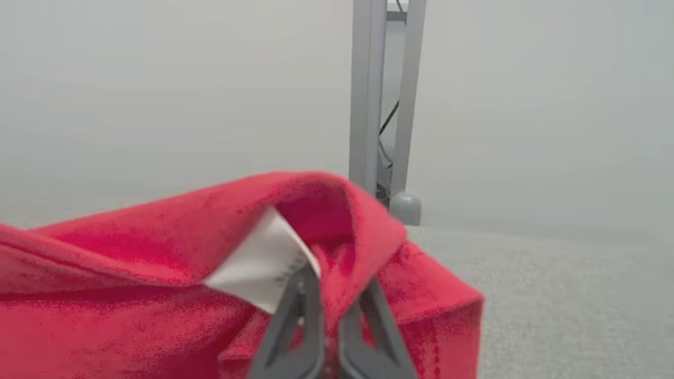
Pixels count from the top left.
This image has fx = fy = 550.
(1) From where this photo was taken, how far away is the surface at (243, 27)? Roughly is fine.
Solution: About 59 centimeters from the camera.
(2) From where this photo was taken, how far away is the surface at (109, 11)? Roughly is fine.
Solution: About 60 centimeters from the camera.
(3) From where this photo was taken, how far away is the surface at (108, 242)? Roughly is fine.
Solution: About 12 centimeters from the camera.
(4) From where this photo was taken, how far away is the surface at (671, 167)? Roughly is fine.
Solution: About 59 centimeters from the camera.
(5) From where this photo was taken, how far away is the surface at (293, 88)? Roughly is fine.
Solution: About 61 centimeters from the camera.
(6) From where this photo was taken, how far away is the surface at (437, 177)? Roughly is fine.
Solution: About 65 centimeters from the camera.
